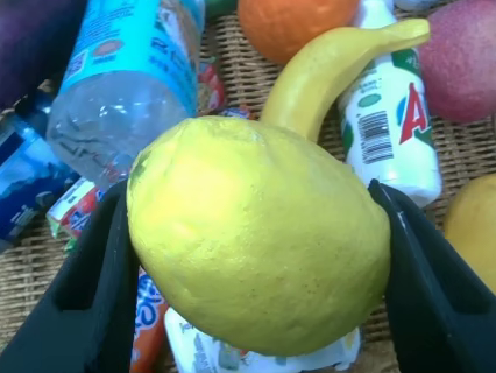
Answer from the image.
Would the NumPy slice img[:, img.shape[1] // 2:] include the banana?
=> Yes.
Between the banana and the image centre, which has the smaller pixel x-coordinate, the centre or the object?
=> The centre.
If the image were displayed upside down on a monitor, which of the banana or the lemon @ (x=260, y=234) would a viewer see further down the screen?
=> The banana.
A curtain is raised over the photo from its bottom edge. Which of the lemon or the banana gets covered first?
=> The lemon.
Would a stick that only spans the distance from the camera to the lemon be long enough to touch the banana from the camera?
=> No.
